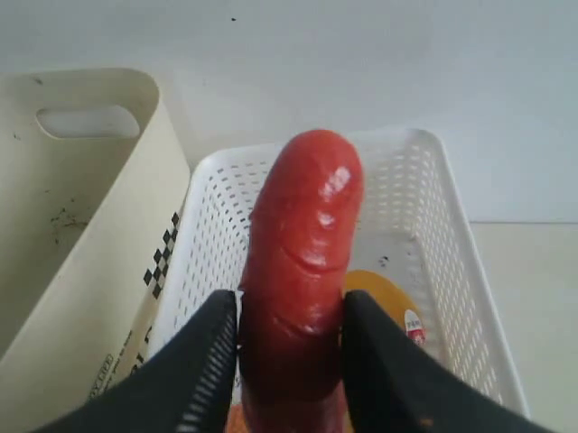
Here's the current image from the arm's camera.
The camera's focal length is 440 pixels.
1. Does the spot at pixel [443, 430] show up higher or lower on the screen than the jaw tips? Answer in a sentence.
In the photo, the spot at pixel [443, 430] appears lower than the jaw tips.
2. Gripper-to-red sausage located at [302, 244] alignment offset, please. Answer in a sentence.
The lateral and vertical move bringing the gripper in line with the red sausage located at [302, 244] is 0.002 m right and 0.029 m up.
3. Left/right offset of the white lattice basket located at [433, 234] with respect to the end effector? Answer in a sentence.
To line the gripper up with the white lattice basket located at [433, 234], it needs to move 0.087 m right.
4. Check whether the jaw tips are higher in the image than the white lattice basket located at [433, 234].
No.
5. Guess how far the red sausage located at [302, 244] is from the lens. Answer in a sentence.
The distance from the camera to the red sausage located at [302, 244] is 0.100 m.
